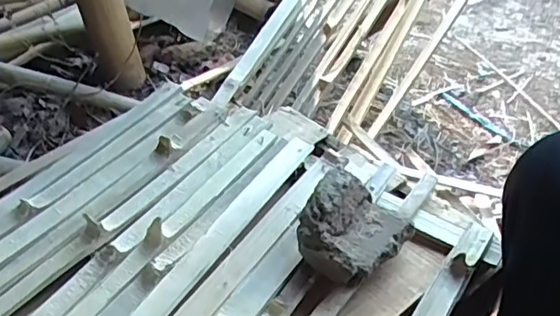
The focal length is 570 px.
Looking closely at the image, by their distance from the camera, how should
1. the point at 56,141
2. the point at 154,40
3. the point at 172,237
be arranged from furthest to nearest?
the point at 154,40, the point at 56,141, the point at 172,237

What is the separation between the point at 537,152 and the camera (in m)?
0.48

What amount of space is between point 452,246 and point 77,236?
384mm

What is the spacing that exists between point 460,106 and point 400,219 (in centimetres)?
82.4

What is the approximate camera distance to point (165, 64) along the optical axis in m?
1.39

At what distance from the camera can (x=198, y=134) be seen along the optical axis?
70.2 centimetres

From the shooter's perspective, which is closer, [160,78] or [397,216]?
[397,216]

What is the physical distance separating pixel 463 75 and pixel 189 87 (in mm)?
662

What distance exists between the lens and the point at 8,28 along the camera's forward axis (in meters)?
1.30

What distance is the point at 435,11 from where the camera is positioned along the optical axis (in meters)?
1.62

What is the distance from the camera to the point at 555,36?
1.53m

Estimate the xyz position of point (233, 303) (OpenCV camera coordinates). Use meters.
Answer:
(-0.042, 0.133, 0.523)

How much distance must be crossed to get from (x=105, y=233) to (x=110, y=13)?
785 mm

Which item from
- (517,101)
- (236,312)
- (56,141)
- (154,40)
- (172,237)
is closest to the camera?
(236,312)

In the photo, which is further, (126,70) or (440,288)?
(126,70)

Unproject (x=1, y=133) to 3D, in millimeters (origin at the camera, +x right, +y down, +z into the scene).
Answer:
(-570, -50, 1171)

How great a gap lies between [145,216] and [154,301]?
0.355 ft

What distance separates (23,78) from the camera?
3.835 ft

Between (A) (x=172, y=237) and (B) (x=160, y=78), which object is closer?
(A) (x=172, y=237)

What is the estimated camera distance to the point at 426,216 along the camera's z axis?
598mm

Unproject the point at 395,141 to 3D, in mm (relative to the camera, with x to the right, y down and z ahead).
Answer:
(246, -35, 1219)

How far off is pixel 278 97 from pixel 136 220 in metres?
0.73

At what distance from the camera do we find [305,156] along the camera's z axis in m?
0.66
